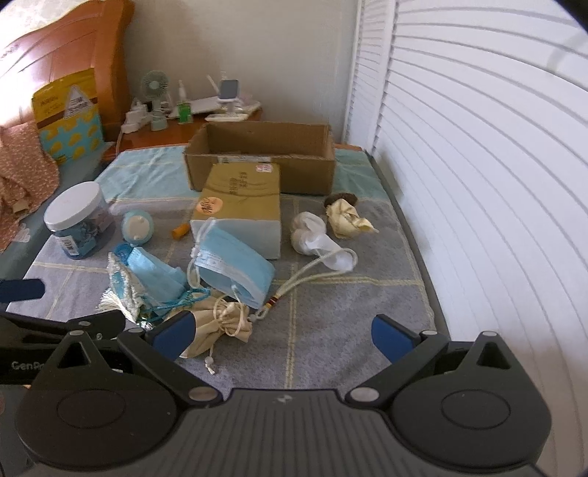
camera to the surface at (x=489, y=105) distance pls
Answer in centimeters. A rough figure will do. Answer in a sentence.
The surface at (x=489, y=105) lies at roughly 17 cm from the camera.
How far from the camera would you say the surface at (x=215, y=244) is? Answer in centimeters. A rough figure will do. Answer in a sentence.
Measured from the camera, the surface at (x=215, y=244) is 26 cm away.
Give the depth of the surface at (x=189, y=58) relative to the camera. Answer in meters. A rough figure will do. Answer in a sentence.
The surface at (x=189, y=58) lies at roughly 0.81 m from the camera.
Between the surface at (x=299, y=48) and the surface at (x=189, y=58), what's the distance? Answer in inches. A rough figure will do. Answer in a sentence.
The surface at (x=299, y=48) and the surface at (x=189, y=58) sit about 16 in from each other.
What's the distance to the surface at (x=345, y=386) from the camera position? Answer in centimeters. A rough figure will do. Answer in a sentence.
Seen from the camera, the surface at (x=345, y=386) lies at a depth of 21 cm.
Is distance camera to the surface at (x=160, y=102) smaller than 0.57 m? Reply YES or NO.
NO.
